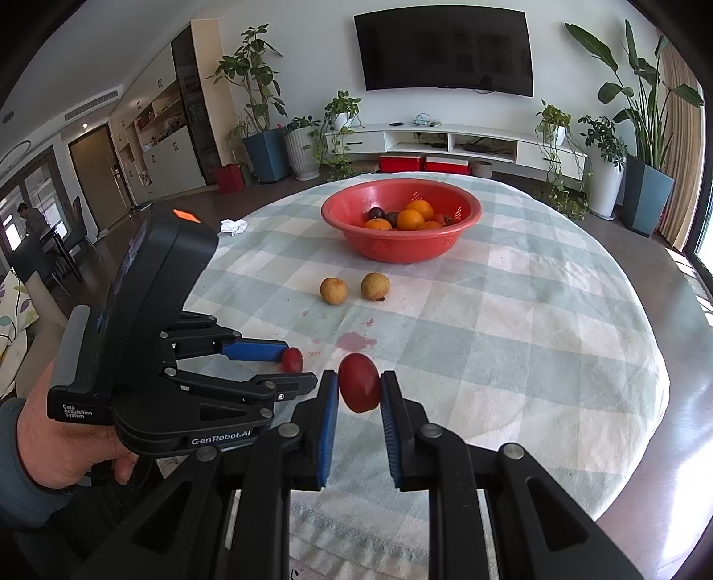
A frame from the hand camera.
Looking at this photo, would you say pixel (270, 198) is nearer to the camera than the loose red fruit at (292, 360)? Write 1 for yes and 0 for no.
0

Looking at this photo, would you say pixel (358, 339) is nearer to the camera than pixel (323, 140)? Write 1 for yes and 0 for no.
1

Looking at this photo, would you say pixel (489, 428) is nearer to the camera than pixel (191, 128)? Write 1 for yes and 0 for no.
1

Find the distance between pixel (572, 356) and the loose red fruit at (292, 360).
They're about 24.4cm apart.

Estimate, in the real 3D scene, the distance from pixel (323, 140) to pixel (191, 128).
Close to 197.2cm.

From where this photo was taken, how far away is pixel (572, 356)?
18.4cm.

So how far is pixel (358, 339) from pixel (270, 198)?
That's roughly 222.5cm.

What distance is pixel (285, 413) from the camera at?
Approximately 19.2cm.

